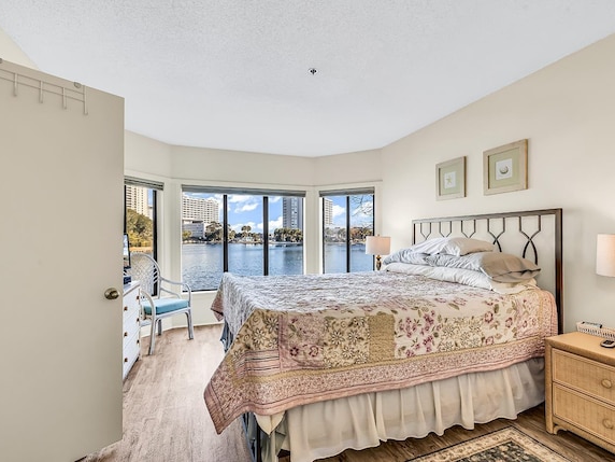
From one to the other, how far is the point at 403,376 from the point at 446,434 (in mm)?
561

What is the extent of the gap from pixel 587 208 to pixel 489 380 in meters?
1.42

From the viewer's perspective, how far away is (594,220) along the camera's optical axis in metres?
2.17

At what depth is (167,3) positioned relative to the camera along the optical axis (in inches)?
70.3

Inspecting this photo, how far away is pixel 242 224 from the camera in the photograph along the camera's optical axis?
5.09 meters

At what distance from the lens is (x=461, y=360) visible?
6.39ft

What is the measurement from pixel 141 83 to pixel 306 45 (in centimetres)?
156

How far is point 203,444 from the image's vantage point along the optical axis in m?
1.95

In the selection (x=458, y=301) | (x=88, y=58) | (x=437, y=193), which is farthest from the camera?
(x=437, y=193)

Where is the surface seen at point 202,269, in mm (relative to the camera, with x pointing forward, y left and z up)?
(4931, 1644, -609)

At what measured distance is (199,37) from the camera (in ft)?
6.81

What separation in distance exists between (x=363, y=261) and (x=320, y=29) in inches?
143

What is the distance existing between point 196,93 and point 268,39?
3.72 ft

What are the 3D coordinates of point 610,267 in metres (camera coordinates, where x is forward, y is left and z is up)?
(1.74, -1.73, -0.21)

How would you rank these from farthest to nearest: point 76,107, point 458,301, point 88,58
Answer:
point 88,58 → point 458,301 → point 76,107

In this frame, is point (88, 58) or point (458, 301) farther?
point (88, 58)

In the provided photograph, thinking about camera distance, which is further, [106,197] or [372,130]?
[372,130]

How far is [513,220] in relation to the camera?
2.79 m

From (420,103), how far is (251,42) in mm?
1848

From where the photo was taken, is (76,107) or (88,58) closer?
(76,107)

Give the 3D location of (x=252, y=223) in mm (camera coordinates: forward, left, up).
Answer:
(5130, 904, 123)

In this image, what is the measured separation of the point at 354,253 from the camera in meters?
5.11

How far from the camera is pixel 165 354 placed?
3.48 meters
